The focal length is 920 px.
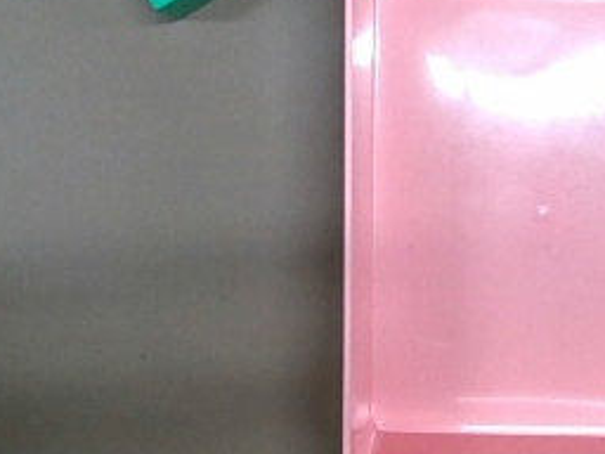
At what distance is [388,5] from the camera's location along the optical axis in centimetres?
58.4

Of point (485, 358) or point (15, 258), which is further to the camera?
point (15, 258)

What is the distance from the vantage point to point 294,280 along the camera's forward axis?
24.12 inches

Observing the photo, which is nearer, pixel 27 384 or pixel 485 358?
pixel 485 358

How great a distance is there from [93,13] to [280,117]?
5.42 inches

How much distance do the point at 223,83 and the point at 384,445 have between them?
257mm

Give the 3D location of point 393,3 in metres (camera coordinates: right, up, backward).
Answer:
(0.058, 0.141, -0.583)

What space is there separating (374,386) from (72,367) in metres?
0.21

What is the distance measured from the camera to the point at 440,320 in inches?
23.65

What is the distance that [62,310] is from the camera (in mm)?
637

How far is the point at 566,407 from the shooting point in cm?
59.5

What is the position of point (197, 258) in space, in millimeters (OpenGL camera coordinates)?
(-69, -22, -620)

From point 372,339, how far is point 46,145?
251 millimetres

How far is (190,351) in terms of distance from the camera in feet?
2.06

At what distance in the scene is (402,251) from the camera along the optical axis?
1.967 feet

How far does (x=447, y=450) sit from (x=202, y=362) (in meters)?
0.18

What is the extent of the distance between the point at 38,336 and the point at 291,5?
28.1 centimetres

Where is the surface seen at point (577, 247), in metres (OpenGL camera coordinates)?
(0.179, -0.013, -0.582)

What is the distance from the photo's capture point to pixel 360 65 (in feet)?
1.78

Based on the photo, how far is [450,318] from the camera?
600 mm
